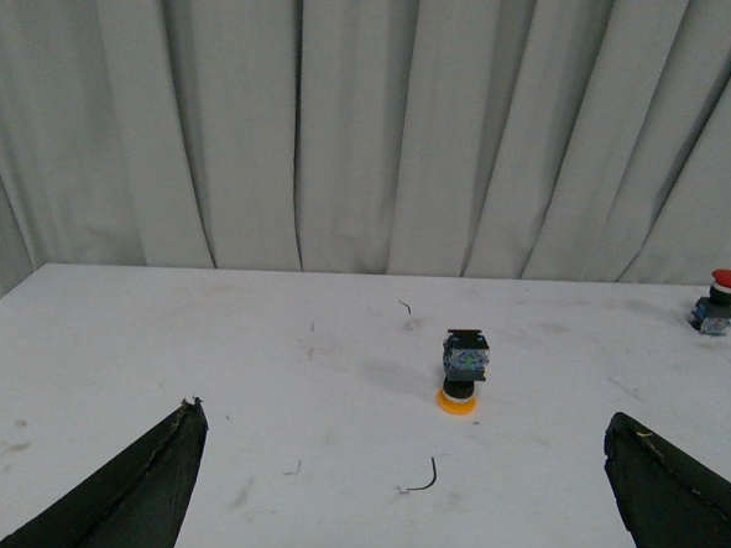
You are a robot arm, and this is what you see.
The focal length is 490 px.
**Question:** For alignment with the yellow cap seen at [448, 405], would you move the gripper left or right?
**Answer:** right

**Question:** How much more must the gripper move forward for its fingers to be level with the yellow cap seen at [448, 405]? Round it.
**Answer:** roughly 0.28 m

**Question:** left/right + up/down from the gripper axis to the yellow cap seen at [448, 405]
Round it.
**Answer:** 0.08 m right, 0.25 m down

